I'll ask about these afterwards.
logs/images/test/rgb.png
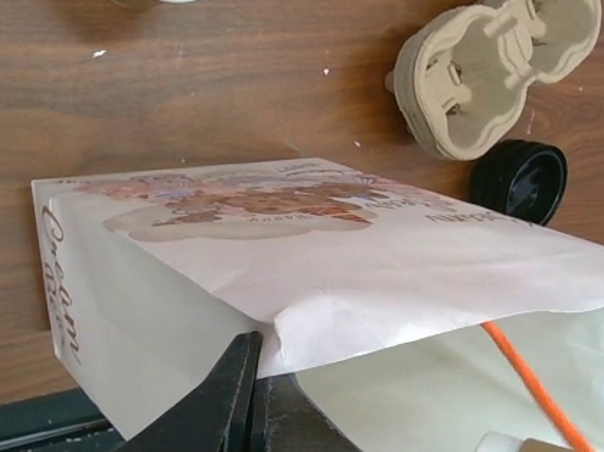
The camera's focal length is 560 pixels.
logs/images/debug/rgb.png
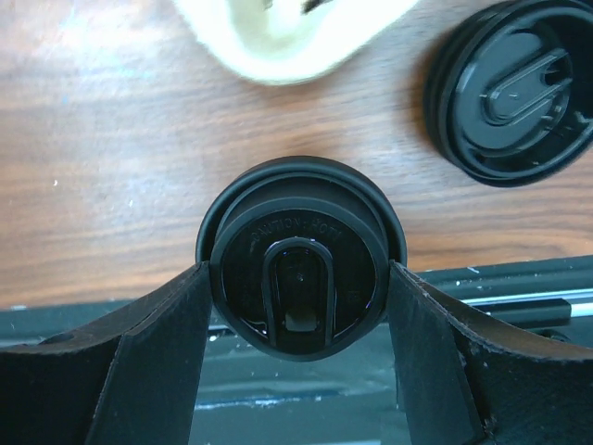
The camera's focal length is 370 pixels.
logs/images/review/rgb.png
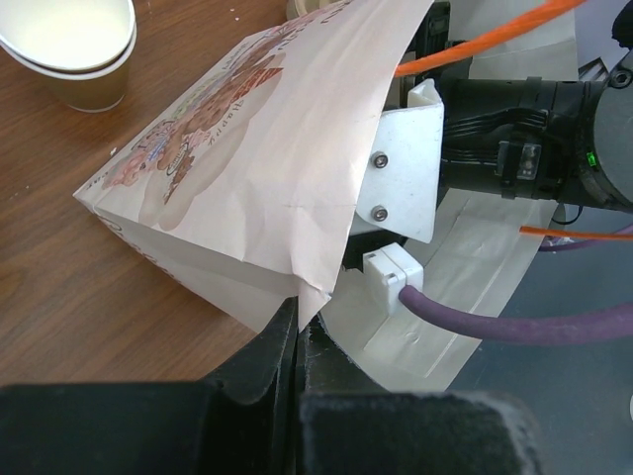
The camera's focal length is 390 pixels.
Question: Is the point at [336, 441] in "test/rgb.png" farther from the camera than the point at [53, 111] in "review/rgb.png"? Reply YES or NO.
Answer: NO

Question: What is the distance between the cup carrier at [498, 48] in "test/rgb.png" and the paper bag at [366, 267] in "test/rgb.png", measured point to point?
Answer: 35.2 centimeters

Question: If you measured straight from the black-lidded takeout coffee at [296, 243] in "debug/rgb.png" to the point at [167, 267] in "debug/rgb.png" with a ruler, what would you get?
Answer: 15.9 centimeters

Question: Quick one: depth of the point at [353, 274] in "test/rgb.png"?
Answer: 16.2 centimeters

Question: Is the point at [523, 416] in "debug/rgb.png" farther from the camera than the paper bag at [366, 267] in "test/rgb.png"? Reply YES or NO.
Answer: NO

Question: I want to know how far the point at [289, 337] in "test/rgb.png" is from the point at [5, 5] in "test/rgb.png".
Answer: 32.2 centimeters

